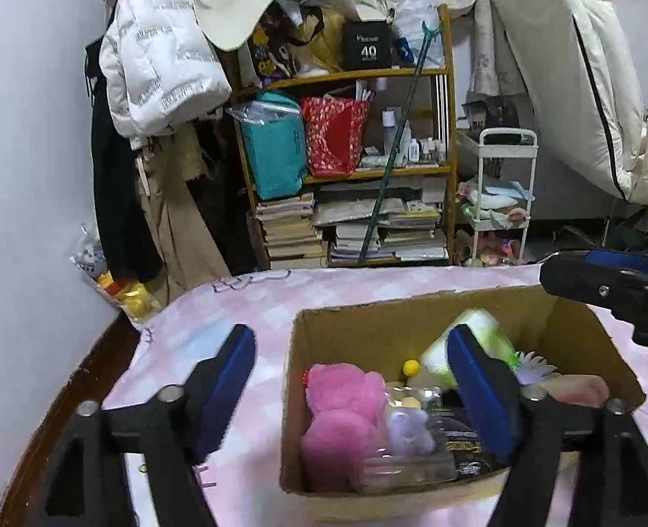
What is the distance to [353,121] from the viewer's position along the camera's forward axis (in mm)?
893

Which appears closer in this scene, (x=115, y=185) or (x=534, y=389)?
(x=534, y=389)

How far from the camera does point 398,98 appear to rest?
1063mm

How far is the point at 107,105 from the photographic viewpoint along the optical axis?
0.68 metres

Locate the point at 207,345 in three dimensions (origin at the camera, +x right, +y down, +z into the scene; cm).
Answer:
(-15.7, 11.0, 39.5)

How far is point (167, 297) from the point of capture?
101.9cm

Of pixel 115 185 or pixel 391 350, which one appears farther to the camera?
pixel 115 185

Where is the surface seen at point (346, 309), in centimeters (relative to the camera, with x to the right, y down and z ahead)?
(1.7, 3.5, 23.9)

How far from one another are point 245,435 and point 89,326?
3.363ft

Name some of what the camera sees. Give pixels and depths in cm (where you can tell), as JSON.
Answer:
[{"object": "green tissue pack", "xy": [479, 337]}, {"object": "purple toy", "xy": [407, 430], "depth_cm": 18.4}, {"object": "pink plush toy", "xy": [337, 404], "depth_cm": 20.7}, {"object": "open cardboard box", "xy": [371, 322], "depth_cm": 24.6}]

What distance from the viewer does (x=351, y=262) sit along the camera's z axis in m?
1.10

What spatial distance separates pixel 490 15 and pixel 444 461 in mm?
1261

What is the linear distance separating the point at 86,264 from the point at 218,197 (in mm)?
537

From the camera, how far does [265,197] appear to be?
100.2 centimetres

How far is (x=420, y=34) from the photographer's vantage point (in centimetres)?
73.5

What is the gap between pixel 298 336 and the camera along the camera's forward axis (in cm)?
22.9

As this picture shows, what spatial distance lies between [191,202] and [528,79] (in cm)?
121.4

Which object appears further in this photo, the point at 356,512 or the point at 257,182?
the point at 257,182
